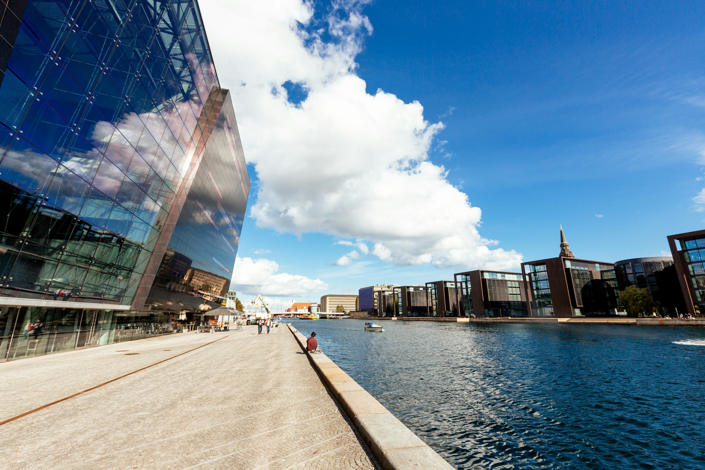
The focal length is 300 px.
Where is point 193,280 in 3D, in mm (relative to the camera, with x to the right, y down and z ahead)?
(-24024, 6945, 45062)

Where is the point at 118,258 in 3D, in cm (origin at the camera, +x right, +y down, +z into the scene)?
(-1992, 201, 2541)

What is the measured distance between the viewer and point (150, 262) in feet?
102

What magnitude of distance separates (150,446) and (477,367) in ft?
68.3

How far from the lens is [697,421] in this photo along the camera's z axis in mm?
10789

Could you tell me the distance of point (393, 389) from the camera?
48.8 ft

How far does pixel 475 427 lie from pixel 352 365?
43.0ft

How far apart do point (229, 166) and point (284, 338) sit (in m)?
31.9

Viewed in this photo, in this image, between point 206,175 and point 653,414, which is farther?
point 206,175

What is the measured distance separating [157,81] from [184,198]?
44.8ft

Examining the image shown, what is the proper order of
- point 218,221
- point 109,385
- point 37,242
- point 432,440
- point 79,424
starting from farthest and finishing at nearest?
point 218,221 → point 37,242 → point 109,385 → point 432,440 → point 79,424

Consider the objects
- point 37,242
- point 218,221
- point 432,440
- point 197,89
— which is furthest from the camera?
point 218,221

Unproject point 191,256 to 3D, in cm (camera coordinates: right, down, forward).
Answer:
(-2270, 308, 4219)

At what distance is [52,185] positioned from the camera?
16.7 metres

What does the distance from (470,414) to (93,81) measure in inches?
1026

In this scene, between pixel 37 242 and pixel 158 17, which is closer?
pixel 37 242

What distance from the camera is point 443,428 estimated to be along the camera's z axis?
32.6 feet

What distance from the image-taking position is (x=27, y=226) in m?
15.7

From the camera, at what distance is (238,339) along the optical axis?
33.3 m

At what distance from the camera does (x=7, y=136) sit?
43.4ft

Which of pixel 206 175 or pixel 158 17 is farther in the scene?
pixel 206 175

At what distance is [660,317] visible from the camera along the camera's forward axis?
69312 millimetres

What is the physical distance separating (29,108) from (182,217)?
2220 centimetres
